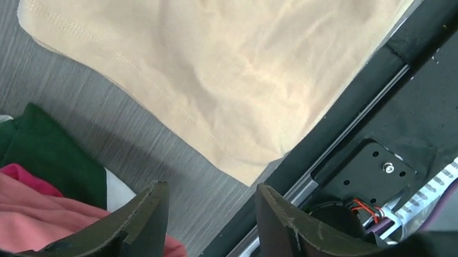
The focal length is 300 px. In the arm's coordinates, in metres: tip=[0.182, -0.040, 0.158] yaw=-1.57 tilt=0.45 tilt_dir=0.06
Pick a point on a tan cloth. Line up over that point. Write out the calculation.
Tan cloth: at (238, 53)
Where the gripper would land: (216, 104)
Offset right in the image ≈ 0.018 m
Offset up in the image ≈ 0.047 m
Image right, in the arm's axes = (cos(yaw), sin(yaw)) = (cos(-1.57), sin(-1.57)) = (0.001, -1.000)
Image up, in the arm's axes = (-sin(yaw), cos(yaw)) = (1.000, 0.001)
Move = offset right × image right + offset up × image up = 0.018 × (0.001, -1.000) + 0.047 × (1.000, 0.001) = (0.047, -0.018) m
New position = tip + move = (0.182, -0.040) + (0.047, -0.018) = (0.229, -0.058) m
Distance to move = √(0.047² + (-0.018)²) = 0.050 m
Lined up before moving (within 0.02 m)? 0.050 ≥ 0.02, so no
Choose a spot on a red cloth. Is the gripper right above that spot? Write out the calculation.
Red cloth: at (15, 218)
Where the gripper would land: (216, 104)
Offset right in the image ≈ -0.135 m
Offset up in the image ≈ -0.049 m
Image right, in the arm's axes = (cos(yaw), sin(yaw)) = (cos(-1.57), sin(-1.57)) = (0.001, -1.000)
Image up, in the arm's axes = (-sin(yaw), cos(yaw)) = (1.000, 0.001)
Move = offset right × image right + offset up × image up = -0.135 × (0.001, -1.000) + (-0.049) × (1.000, 0.001) = (-0.049, 0.135) m
New position = tip + move = (0.182, -0.040) + (-0.049, 0.135) = (0.133, 0.095) m
Distance to move = √((-0.049)² + 0.135²) = 0.144 m
Lined up (within 0.02 m)? 0.144 ≥ 0.02, so no
